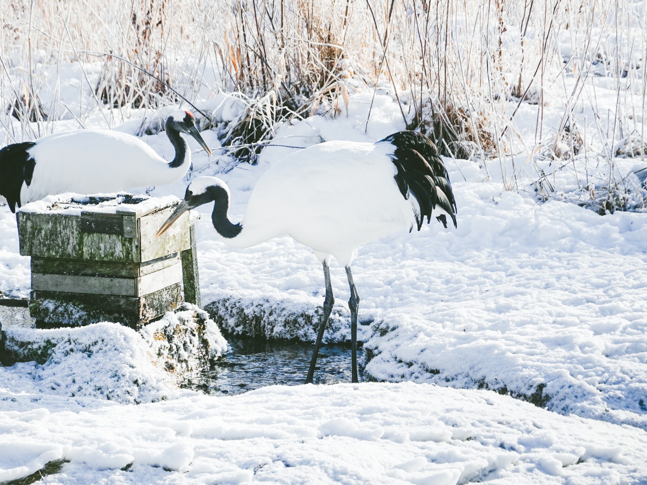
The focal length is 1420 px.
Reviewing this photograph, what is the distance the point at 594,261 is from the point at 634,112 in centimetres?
398

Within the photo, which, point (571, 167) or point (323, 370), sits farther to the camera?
point (571, 167)

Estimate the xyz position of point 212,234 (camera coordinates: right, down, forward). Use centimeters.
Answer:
(-92, -7, 1172)

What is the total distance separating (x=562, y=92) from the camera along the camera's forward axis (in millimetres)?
15569

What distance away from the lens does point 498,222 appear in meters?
11.0

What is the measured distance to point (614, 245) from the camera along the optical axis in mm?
10136

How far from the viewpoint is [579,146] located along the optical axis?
14037 mm

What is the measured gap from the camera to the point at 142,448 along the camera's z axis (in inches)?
174

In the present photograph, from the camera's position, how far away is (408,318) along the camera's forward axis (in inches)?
321

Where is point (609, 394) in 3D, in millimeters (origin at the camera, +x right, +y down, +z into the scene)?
(1209, 640, 6007)

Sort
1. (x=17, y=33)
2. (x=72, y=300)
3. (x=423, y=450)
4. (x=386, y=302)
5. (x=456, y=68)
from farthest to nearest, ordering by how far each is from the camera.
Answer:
(x=17, y=33) > (x=456, y=68) > (x=386, y=302) > (x=72, y=300) > (x=423, y=450)

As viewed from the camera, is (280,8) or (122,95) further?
(122,95)

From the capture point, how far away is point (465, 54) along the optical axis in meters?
12.8

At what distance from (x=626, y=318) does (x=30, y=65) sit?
23.7 ft

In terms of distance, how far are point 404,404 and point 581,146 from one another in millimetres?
9032

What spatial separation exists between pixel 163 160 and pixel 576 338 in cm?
607

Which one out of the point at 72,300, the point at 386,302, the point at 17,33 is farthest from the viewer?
the point at 17,33

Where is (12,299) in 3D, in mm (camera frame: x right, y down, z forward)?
(-2001, 369, 9138)

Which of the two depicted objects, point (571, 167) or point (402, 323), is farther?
point (571, 167)

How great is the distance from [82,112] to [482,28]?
679 cm

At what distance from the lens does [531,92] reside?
1644 cm

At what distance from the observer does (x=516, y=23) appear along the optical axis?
22.3 m

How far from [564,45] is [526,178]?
23.9 ft
